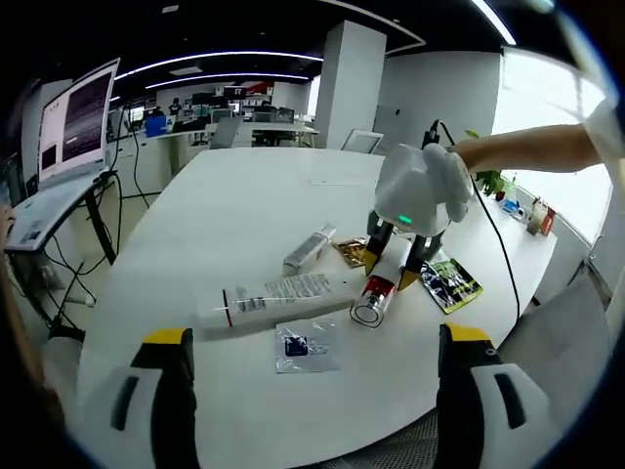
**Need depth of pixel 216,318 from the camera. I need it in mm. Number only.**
178

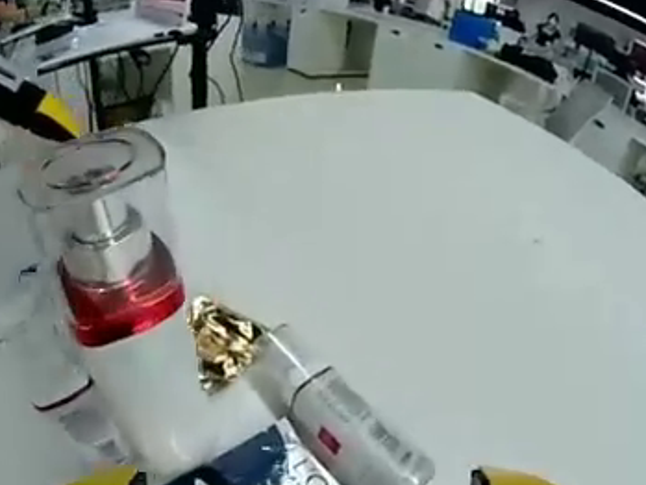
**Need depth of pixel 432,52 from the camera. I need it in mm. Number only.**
2280

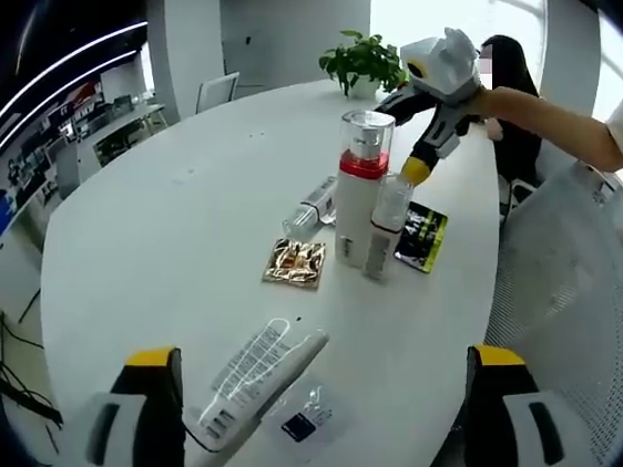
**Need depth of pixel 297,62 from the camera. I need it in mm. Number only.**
2335

